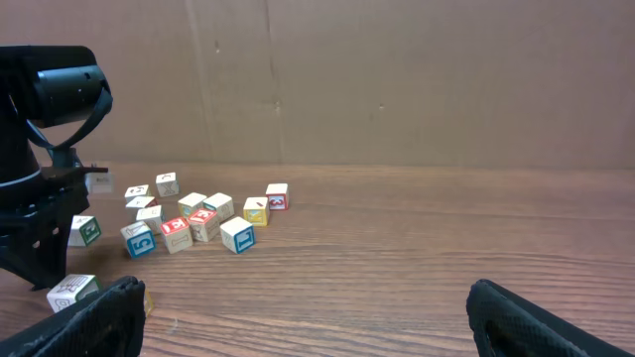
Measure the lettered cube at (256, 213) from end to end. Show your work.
Actual span ~ 3.9 cm
Edge pixels: (256, 197), (256, 225)
Span in pixels = 225 - 197 = 28 px
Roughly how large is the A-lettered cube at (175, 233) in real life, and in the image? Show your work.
Actual span ~ 4.0 cm
Edge pixels: (171, 221), (182, 249)
Span in pixels = sqrt((182 - 171)**2 + (249 - 221)**2) = 30 px
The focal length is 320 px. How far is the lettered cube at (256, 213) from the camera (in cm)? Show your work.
Depth = focal length * actual span / span in pixels = 320 * 3.9 / 28 = 44.6 cm
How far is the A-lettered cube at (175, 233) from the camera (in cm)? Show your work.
Depth = focal length * actual span / span in pixels = 320 * 4.0 / 30 = 42.7 cm
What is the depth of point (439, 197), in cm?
50.1
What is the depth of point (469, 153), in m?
0.586
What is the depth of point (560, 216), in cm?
43.7
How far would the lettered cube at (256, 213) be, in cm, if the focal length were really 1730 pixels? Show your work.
Depth = focal length * actual span / span in pixels = 1730 * 3.9 / 28 = 241.0 cm
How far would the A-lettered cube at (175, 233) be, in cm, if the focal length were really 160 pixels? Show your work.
Depth = focal length * actual span / span in pixels = 160 * 4.0 / 30 = 21.3 cm
